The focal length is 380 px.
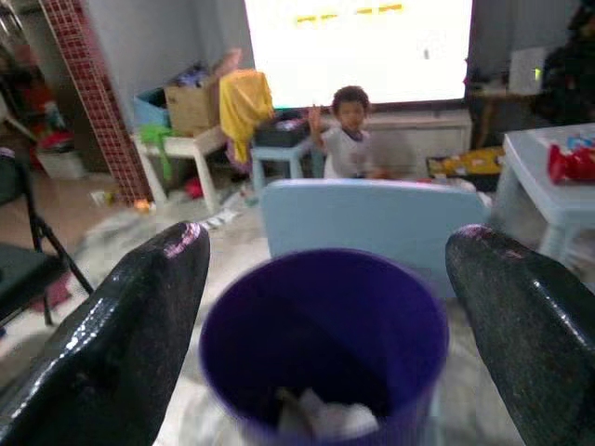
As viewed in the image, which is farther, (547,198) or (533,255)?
(547,198)

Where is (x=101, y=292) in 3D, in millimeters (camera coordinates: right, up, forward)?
(-36, -14, 69)

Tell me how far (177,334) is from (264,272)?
0.435m

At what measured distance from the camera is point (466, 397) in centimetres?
89.7

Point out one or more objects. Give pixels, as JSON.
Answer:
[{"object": "child", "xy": [350, 129]}]

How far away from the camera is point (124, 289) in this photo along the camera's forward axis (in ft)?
0.213

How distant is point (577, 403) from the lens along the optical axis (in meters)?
0.063

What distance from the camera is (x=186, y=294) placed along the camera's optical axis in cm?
8.3

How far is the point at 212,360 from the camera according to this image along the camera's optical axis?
414 mm

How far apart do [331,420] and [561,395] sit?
55.2 centimetres

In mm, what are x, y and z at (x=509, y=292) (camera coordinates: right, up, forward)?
(41, -14, 72)

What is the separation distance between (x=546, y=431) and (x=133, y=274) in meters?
0.079

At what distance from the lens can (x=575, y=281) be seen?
0.068 m

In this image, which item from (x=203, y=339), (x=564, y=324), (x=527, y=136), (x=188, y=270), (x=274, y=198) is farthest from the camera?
(x=527, y=136)

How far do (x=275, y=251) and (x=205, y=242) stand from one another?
0.582m

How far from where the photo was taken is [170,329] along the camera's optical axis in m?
0.072

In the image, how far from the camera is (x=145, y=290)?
6.5cm

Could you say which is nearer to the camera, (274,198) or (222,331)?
(222,331)
